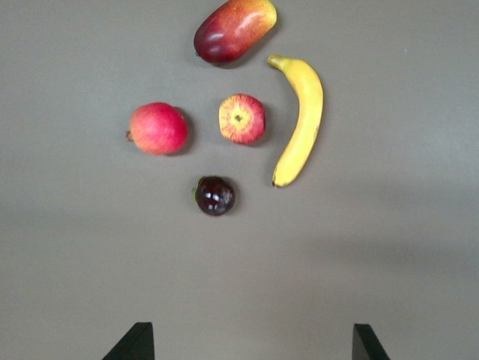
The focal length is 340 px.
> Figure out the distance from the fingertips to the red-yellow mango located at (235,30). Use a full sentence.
The distance separating the red-yellow mango located at (235,30) from the fingertips is 41.9 centimeters.
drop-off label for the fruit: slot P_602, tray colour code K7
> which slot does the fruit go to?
P_602
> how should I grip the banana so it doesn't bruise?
lightly, around the middle
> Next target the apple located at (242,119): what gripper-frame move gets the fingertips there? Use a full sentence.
In the tool frame, the apple located at (242,119) is offset from the fingertips by 3.3 centimeters to the left, 16.3 centimeters up and 31.0 centimeters forward.
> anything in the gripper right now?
no, it's empty
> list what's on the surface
mango, banana, apple, pomegranate, dark round fruit
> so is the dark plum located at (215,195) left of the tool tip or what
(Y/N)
Y.
